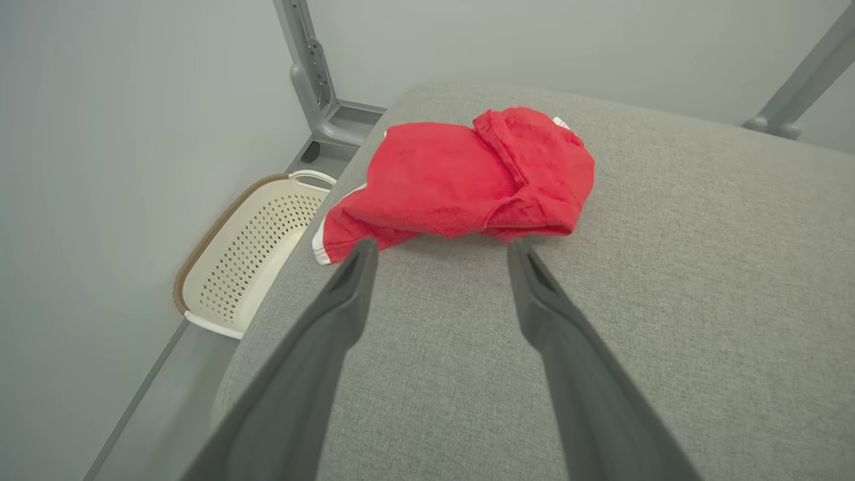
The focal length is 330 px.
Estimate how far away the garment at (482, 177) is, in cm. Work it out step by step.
True size ≈ 21.0 cm
Opposite edges: (348, 194), (593, 164)
Apparent size = √((593 − 348)² + (194 − 164)²) = 247 px
Distance = focal length × true size ÷ apparent size = 330 × 21.0 ÷ 247 = 28.1 cm
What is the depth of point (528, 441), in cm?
20.9
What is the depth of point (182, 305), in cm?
48.5
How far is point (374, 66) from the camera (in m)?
0.80
